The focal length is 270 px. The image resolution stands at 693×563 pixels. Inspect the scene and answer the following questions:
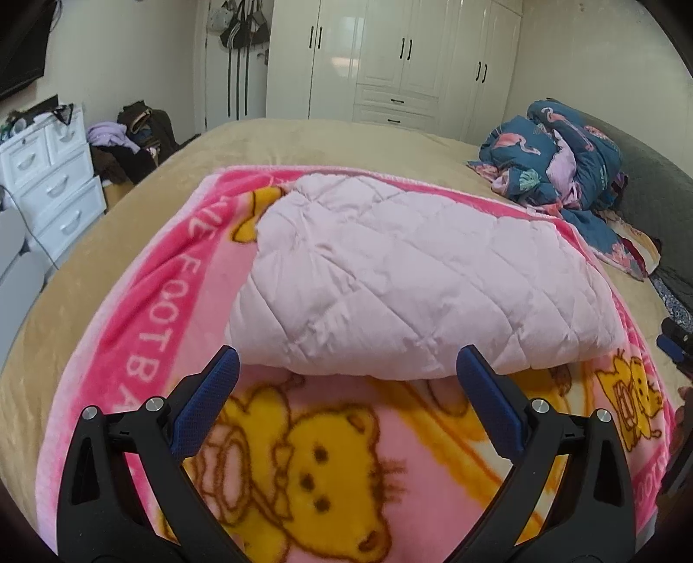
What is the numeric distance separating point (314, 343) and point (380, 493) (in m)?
0.146

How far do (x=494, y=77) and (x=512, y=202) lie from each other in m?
2.291

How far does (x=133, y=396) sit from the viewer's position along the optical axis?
0.184 meters

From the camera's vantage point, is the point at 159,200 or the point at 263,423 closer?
the point at 263,423

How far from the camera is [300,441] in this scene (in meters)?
0.199

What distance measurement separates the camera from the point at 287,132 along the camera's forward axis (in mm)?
1028

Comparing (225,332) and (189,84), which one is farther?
(189,84)

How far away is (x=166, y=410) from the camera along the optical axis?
0.061 m

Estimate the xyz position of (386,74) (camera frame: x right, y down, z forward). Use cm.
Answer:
(36.9, -182.5, 189.4)

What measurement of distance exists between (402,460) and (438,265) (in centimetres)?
18.4

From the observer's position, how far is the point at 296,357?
0.658 feet

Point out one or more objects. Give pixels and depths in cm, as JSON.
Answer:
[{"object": "tan bed", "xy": [338, 138], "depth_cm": 101.4}, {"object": "crumpled blue flamingo-print duvet", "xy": [558, 160], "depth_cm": 72.6}, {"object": "pale pink quilted garment", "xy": [407, 277], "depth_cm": 22.1}, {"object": "pink cartoon-bear blanket", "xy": [302, 454], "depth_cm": 19.0}]

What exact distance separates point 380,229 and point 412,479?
0.251 m

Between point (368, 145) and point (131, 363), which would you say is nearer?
point (131, 363)

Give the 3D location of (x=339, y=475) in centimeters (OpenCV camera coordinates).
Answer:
(-0.6, 16.9, 18.0)

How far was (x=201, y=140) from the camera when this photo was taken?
35.02 inches

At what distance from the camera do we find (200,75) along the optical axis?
2.061 metres

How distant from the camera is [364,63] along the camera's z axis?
1.814m
